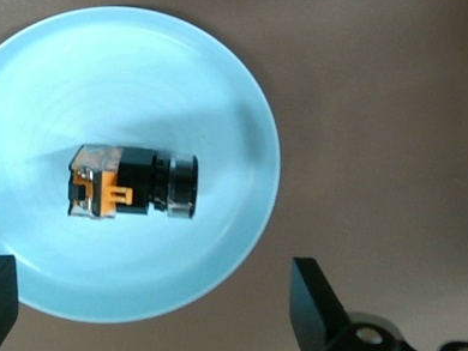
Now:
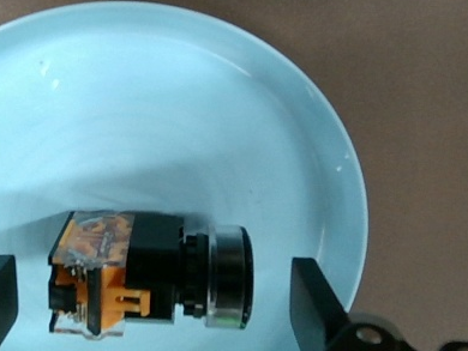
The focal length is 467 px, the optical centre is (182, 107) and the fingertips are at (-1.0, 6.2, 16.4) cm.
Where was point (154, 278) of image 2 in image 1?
[135, 180]
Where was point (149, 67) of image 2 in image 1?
[136, 49]
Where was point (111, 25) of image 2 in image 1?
[110, 21]
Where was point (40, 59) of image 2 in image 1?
[64, 42]
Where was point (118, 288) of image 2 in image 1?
[112, 186]
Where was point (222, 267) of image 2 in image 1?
[178, 179]
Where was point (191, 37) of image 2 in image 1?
[164, 31]
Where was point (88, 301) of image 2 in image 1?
[93, 195]
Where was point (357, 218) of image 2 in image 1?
[272, 155]
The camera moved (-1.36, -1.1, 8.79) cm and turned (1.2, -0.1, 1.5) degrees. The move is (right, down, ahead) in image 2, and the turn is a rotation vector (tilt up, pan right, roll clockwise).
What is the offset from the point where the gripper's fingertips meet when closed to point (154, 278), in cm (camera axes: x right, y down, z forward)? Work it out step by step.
In image 1: (135, 180)
Lens distortion: small
With the camera's turn undone = (135, 180) rotated by (-1.2, 0.1, -1.5) degrees = (138, 191)
Parallax in y = 191 - 278 = -87 px
Pixels from centre = 191 - 107 = 84 px
Depth = (focal length × move down - pixels from centre × move ahead) / parallax = (467 × (-1.1) - 84 × 8.79) / (-87) = (-513.7 - 738.36) / (-87) = -1252.06 / (-87) = 14.4 cm
Right of the camera = (x - centre x) × depth / focal length = (154 - 182) × 14.4 / 467 = -0.9 cm
Down from the camera = (y - centre y) × depth / focal length = (278 - 107) × 14.4 / 467 = 5.3 cm
From the fingertips = (right, down, depth) - fingertips = (-0.9, 5.3, 14.4) - (-1.0, 6.2, 16.4) = (0.1, -0.9, -2.0) cm
Is that point where the fingertips would close? maybe
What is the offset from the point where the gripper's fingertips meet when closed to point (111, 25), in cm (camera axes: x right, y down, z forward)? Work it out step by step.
In image 1: (110, 21)
Lens distortion: small
With the camera's turn undone = (110, 21) rotated by (-1.2, 0.1, -1.5) degrees = (109, 33)
Parallax in y = 33 - 25 = 8 px, too small to triangulate
Depth by eye ≈ 15.5 cm
Right of the camera = (x - centre x) × depth / focal length = (111 - 182) × 15.5 / 467 = -2.4 cm
Down from the camera = (y - centre y) × depth / focal length = (25 - 107) × 15.5 / 467 = -2.7 cm
From the fingertips = (right, down, depth) - fingertips = (-2.4, -2.7, 15.5) - (-1.0, 6.2, 16.4) = (-1.4, -8.9, -0.9) cm
Is that point where the fingertips would close? no
